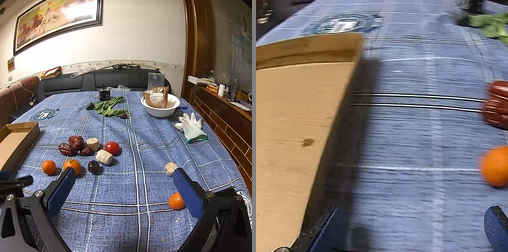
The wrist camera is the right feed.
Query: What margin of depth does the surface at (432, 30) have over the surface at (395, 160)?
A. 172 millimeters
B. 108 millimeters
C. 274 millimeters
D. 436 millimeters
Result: A
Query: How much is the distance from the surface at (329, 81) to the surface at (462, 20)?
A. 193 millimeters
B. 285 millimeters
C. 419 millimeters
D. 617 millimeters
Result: B
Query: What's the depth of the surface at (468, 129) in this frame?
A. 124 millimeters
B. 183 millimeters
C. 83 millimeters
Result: B
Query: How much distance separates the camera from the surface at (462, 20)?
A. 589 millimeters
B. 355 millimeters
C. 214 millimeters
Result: B
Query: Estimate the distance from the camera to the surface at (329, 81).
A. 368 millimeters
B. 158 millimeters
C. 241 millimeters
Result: C
